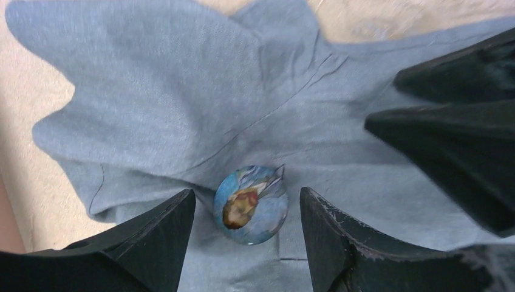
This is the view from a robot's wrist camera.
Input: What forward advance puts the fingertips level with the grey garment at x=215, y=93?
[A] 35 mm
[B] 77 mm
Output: A
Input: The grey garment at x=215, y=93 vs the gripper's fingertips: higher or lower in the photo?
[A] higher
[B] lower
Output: A
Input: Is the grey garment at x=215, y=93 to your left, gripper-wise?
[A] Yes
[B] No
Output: A
